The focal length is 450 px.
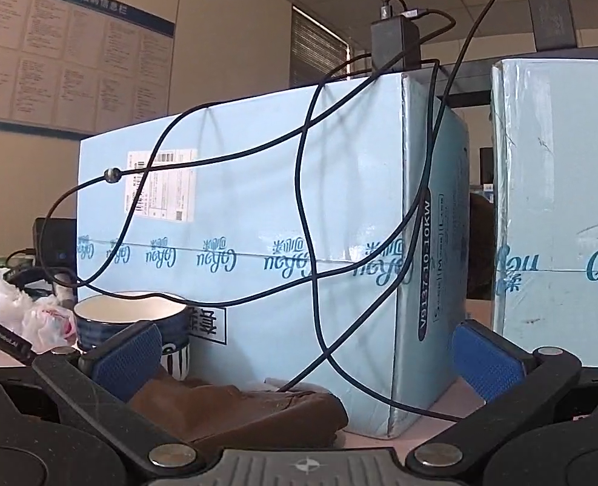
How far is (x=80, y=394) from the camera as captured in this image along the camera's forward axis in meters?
0.074

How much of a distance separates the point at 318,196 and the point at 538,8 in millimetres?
244

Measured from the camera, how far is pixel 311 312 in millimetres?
348

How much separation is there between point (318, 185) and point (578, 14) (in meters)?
3.776

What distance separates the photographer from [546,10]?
29.6cm

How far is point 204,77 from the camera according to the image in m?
2.519

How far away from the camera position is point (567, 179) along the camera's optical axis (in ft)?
0.791

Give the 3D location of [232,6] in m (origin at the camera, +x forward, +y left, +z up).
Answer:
(2.657, 0.442, 1.540)

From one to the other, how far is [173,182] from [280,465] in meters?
0.417

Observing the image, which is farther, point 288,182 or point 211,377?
point 211,377

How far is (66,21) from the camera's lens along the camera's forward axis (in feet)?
5.695

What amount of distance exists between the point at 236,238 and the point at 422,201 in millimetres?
170

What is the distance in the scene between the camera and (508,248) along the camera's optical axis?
10.17 inches

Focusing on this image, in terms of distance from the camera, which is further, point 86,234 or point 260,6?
point 260,6

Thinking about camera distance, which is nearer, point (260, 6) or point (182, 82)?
point (182, 82)

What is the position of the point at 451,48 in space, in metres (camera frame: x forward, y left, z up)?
(3.590, -1.355, 1.705)

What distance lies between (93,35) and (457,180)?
6.913 ft

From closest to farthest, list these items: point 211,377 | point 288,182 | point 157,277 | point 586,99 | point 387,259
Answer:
point 586,99, point 387,259, point 288,182, point 211,377, point 157,277

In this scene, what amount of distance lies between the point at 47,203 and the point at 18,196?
0.150 meters

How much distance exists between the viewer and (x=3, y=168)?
62.41 inches

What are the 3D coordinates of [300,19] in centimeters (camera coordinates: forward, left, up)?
(333.5, -1.1, 178.9)

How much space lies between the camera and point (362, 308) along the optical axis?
319mm

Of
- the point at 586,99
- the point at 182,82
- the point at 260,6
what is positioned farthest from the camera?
the point at 260,6
